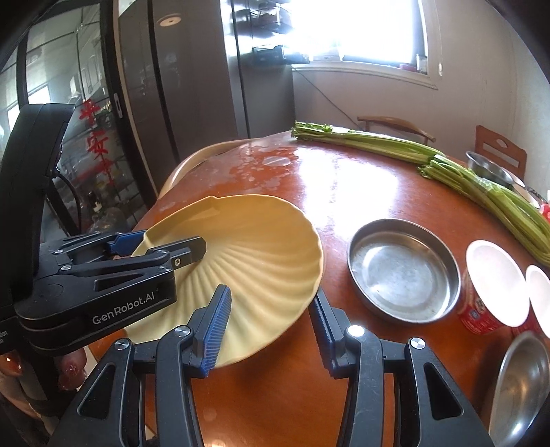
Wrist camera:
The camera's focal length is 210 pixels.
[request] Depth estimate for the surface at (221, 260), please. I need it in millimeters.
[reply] 160 millimeters, roughly.
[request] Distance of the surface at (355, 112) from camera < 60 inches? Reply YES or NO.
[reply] YES
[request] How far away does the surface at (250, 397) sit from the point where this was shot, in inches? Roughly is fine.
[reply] It's 5 inches away.
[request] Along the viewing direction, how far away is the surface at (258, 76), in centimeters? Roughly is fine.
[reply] 79 centimeters or so.
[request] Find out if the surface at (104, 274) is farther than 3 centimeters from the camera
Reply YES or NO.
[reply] YES
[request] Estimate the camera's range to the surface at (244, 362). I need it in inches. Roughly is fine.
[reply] 6 inches from the camera.
